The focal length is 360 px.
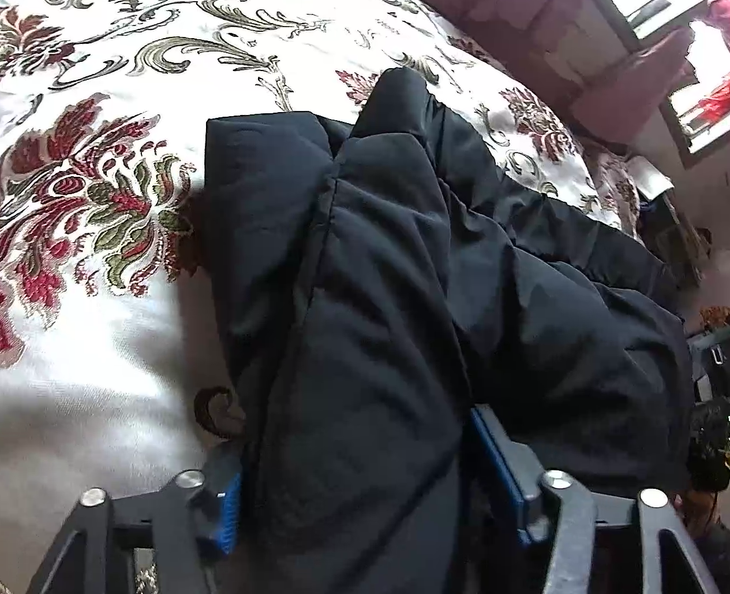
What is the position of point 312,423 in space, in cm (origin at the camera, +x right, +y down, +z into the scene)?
(-1.2, 2.9, 7.8)

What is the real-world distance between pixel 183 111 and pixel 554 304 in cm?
19.4

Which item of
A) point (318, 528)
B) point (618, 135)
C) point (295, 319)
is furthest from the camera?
point (618, 135)

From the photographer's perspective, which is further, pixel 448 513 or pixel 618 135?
pixel 618 135

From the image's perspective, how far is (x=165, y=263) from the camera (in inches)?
4.53

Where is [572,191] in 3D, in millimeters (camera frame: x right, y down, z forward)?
(320, -169, 470)

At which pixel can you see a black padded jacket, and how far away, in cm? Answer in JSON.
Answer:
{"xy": [408, 263], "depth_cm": 9.4}

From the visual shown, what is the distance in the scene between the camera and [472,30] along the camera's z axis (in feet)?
2.50

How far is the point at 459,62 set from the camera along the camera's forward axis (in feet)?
1.42

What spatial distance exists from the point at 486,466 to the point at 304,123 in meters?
0.14

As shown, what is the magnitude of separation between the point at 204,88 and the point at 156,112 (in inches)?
1.53

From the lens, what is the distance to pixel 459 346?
0.10 m

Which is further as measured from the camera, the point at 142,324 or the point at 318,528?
the point at 142,324

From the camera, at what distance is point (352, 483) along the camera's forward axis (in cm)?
7.5

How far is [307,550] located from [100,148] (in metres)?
0.17

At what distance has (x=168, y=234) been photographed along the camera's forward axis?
0.12m

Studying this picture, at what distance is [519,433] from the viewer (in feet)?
0.36

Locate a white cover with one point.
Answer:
(61, 351)

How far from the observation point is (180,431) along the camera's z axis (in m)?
0.10
